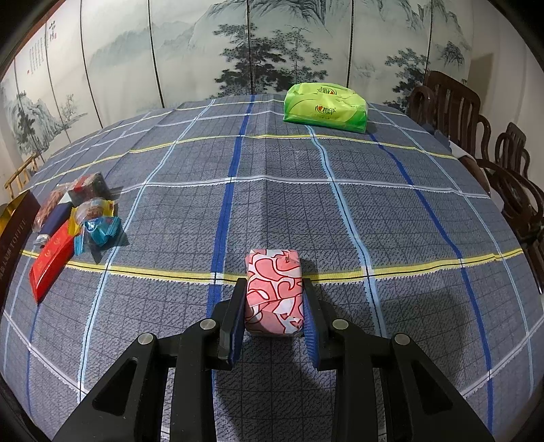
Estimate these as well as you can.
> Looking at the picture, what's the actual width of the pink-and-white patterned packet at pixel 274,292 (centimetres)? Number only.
2.9
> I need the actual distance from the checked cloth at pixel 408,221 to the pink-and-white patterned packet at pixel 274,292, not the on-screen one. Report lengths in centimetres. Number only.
14.5
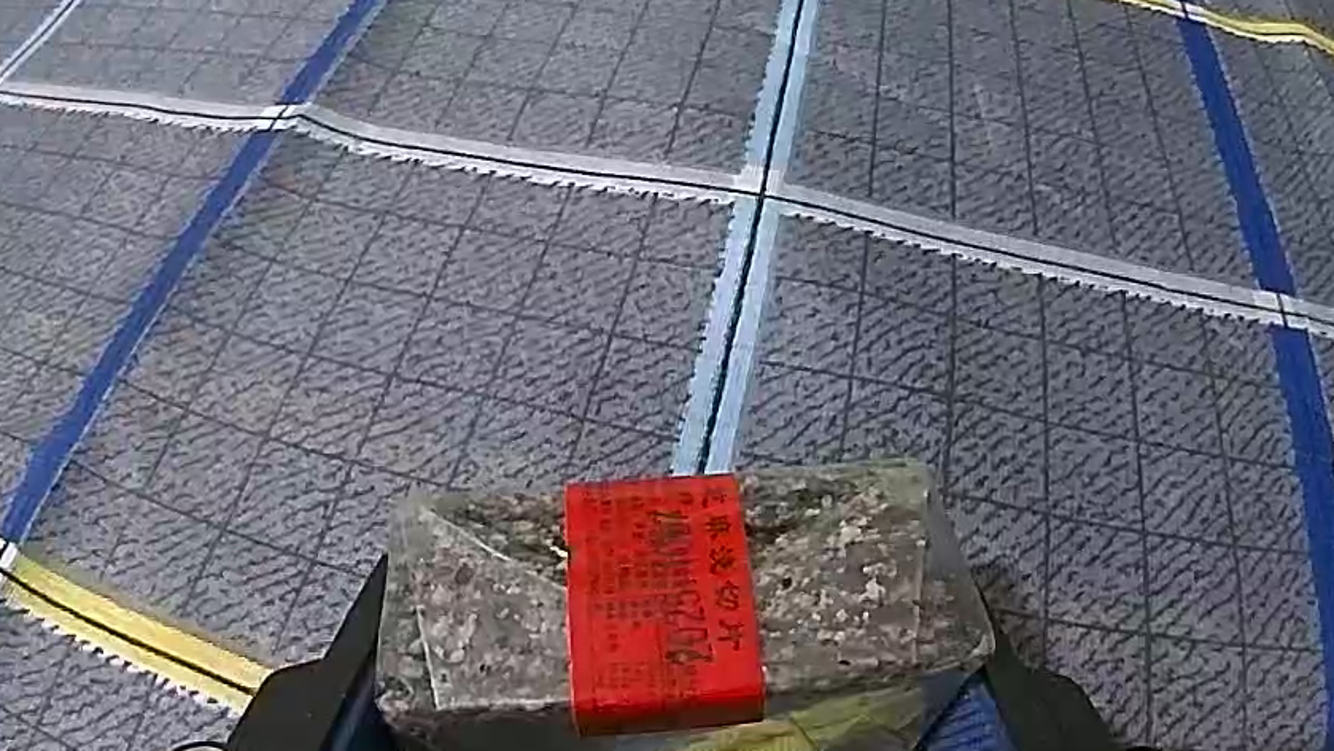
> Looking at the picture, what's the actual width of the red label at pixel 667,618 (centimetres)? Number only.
1.8
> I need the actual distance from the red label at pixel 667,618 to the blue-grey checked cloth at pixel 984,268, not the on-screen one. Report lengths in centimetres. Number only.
10.0
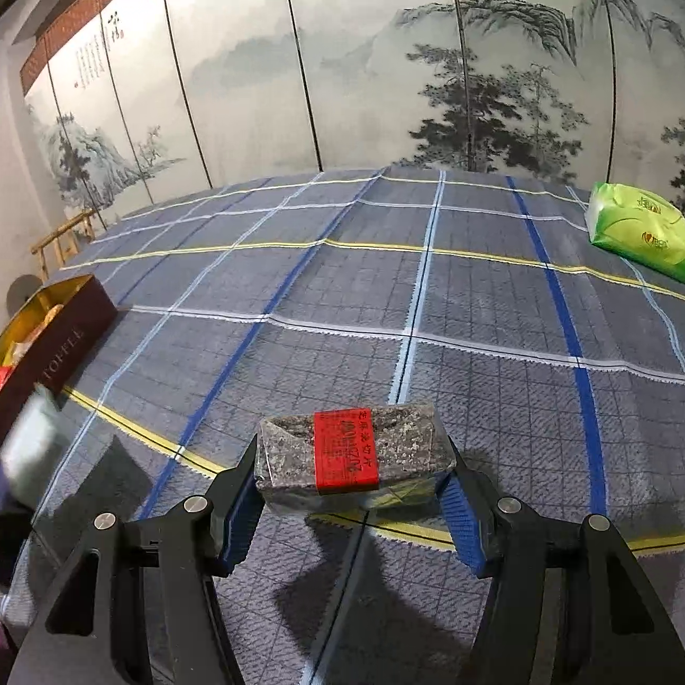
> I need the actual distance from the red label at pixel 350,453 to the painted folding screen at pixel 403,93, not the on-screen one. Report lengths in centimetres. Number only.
101.3
